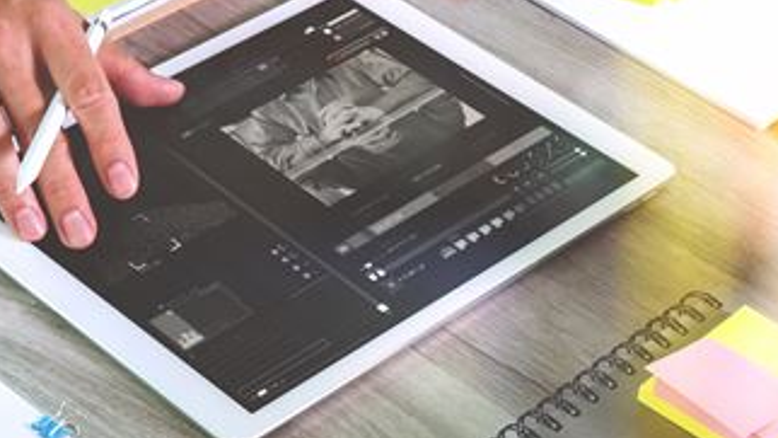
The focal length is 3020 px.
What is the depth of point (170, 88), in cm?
133.7
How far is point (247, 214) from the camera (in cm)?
128.8
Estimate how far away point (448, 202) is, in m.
1.303
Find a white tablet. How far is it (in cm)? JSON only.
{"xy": [317, 209], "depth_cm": 129.2}
